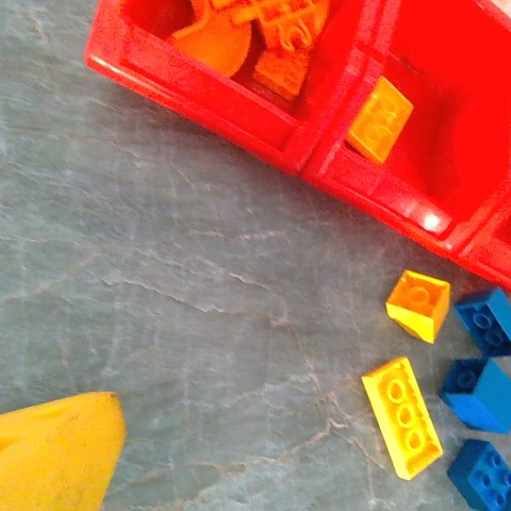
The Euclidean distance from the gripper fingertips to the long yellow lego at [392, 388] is 17.8 cm.
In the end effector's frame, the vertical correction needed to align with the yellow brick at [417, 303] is 7.4 cm down.
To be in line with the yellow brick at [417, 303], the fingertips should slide 6.0 cm to the right.
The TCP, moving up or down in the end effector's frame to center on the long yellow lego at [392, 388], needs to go 11.5 cm down.
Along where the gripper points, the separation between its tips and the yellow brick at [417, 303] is 16.3 cm.
